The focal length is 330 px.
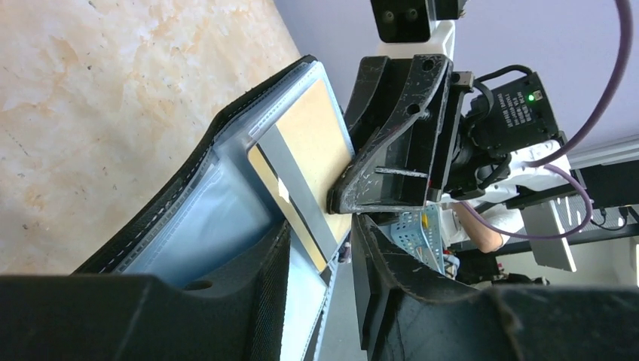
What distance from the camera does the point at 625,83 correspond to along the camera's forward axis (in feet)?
1.951

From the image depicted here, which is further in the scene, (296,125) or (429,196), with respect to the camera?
(429,196)

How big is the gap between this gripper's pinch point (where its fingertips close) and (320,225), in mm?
14

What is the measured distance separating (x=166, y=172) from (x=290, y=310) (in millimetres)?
201

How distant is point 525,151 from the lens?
14.78 inches

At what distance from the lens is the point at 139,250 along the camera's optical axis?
0.304 feet

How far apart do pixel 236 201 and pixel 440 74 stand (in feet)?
0.483

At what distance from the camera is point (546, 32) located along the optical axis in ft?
1.873

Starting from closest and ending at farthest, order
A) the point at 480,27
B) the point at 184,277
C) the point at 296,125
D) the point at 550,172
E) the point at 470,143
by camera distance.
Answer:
the point at 184,277 < the point at 296,125 < the point at 470,143 < the point at 550,172 < the point at 480,27

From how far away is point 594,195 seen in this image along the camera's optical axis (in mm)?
794

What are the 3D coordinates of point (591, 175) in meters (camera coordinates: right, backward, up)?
(0.659, -0.797, 0.012)

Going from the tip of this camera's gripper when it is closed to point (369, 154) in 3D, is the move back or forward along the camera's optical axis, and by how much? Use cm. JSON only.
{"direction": "forward", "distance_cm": 2.9}

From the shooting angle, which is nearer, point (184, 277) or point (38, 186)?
point (184, 277)

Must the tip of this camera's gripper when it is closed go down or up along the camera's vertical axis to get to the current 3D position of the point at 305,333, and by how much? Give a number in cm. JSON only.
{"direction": "down", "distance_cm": 5.6}

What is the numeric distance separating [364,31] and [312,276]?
1.942 feet

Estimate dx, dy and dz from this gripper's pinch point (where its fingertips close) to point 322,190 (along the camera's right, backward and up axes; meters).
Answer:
(-0.001, -0.011, 0.014)

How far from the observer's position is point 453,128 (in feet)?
0.715

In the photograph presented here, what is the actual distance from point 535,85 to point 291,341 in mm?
249

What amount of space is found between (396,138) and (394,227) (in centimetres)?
67.7

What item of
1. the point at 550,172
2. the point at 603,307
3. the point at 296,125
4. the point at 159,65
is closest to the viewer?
the point at 603,307

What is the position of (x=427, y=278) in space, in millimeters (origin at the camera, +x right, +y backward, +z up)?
(27, -85, -26)

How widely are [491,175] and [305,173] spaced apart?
257mm

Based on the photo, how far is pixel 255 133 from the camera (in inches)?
4.71

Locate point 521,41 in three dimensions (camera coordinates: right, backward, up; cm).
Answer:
(35.9, -58.7, 25.3)

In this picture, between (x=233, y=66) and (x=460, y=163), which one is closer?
(x=460, y=163)

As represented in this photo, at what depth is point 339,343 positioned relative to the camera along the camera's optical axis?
1.534 ft

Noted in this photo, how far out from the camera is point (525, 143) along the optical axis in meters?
0.254
